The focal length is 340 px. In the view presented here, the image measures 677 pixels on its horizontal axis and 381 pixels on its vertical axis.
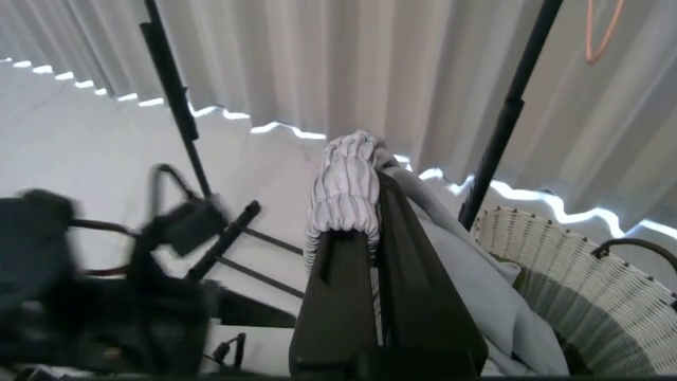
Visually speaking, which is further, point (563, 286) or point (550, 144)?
point (550, 144)

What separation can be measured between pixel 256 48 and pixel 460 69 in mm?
861

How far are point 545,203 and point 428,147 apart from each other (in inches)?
21.00

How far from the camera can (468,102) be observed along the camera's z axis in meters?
1.228

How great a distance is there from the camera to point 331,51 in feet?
4.312

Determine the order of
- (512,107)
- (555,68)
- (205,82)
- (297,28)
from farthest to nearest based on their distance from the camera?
(205,82) → (297,28) → (555,68) → (512,107)

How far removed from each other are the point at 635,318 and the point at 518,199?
0.807 m

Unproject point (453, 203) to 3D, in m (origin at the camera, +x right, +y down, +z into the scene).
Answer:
(0.482, 0.048, 1.381)

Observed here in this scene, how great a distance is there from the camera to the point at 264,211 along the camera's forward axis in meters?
1.349

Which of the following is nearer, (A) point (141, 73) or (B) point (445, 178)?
(B) point (445, 178)

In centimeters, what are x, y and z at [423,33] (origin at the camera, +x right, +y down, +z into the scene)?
(30.9, -55.1, 117.2)

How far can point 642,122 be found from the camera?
1055 mm

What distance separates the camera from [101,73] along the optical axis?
6.162 ft

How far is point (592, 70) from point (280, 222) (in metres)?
1.152

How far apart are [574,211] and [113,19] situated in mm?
2238

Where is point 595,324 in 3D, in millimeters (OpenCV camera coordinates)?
(567, 288, 728)

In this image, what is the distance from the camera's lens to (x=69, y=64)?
6.483ft

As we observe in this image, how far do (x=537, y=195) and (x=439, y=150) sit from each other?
1.473 feet

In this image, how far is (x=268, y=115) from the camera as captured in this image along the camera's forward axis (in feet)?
5.624

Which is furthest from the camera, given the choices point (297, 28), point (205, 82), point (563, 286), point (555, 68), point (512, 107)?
point (205, 82)

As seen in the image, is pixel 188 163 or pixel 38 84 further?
pixel 38 84

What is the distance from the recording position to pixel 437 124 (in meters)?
1.326

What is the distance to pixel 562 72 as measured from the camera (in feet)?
3.500
